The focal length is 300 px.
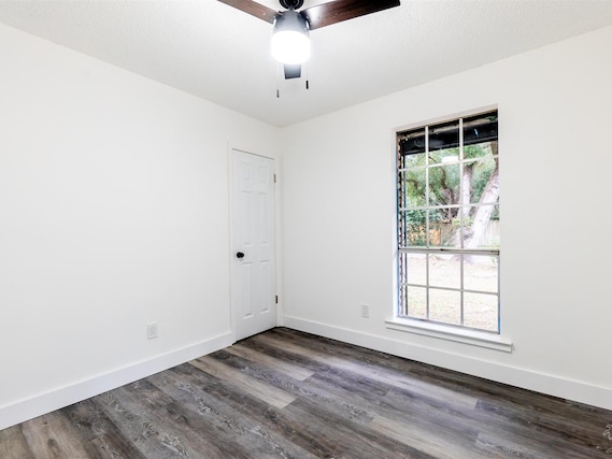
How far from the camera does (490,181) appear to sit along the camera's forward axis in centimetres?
247

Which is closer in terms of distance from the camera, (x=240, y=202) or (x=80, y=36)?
(x=80, y=36)

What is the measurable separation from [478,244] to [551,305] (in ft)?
2.16

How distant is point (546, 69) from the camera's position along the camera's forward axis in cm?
211

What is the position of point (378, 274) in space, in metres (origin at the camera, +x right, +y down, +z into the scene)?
(0.72, 0.45, 3.01)

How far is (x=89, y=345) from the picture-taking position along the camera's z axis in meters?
2.33

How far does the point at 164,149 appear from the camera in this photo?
2776 millimetres

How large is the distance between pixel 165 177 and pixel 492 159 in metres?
2.82

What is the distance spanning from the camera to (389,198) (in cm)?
292

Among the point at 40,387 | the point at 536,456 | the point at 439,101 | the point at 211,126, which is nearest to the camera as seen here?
the point at 536,456

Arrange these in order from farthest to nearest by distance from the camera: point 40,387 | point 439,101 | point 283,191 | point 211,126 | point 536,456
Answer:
point 283,191, point 211,126, point 439,101, point 40,387, point 536,456

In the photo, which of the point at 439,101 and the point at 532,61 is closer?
the point at 532,61

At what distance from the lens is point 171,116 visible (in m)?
2.83

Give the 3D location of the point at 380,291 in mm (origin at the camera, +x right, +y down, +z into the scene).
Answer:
(742, 620, 2994)

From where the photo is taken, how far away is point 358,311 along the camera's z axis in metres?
3.15

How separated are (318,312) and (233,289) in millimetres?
987

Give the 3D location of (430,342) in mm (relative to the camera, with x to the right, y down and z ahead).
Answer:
(1114, 1005, 2662)

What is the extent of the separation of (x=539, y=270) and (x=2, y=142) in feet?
12.2

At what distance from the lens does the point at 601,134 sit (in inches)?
75.7

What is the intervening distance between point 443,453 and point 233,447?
3.80 ft

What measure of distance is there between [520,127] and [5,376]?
3881mm

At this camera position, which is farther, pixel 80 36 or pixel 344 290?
pixel 344 290

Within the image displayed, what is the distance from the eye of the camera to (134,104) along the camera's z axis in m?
2.60
